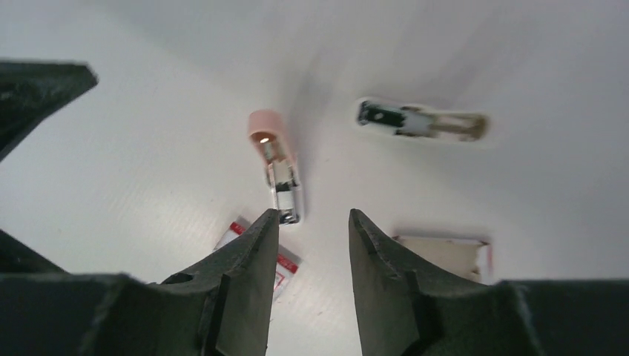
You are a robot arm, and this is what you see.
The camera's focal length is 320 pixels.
Along the camera's viewing axis, pixel (596, 217) is 0.25 m out.
The camera depth at pixel (461, 47) is 0.25 m.
Relative to the camera, pixel (480, 165) sits at a depth of 0.26 m.
From the lens, pixel (205, 132) is about 0.27 m away.
The camera depth at pixel (529, 254) is 0.26 m.
The 3D distance between pixel (596, 217) and pixel (480, 165) comes to 0.10 m.
